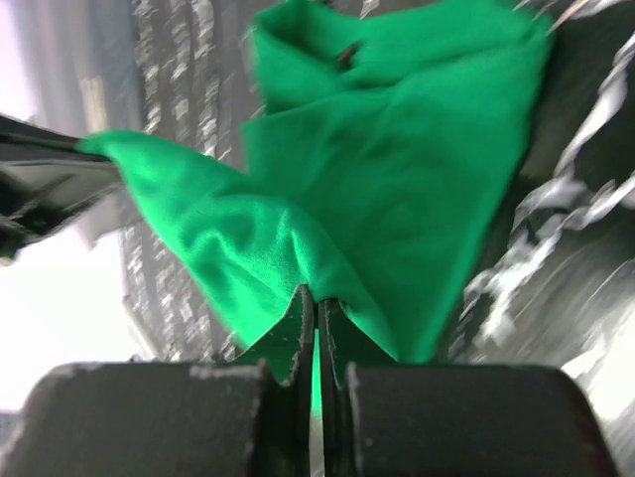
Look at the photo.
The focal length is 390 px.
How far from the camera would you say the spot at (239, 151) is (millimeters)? 352 millimeters
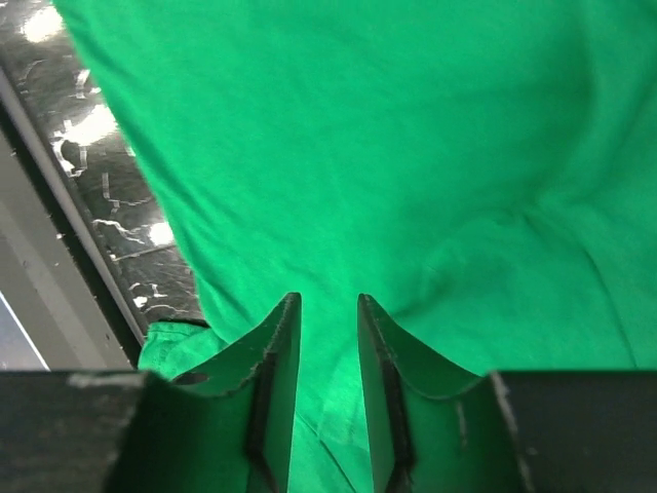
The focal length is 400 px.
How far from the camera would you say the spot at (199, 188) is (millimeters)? 219 millimeters
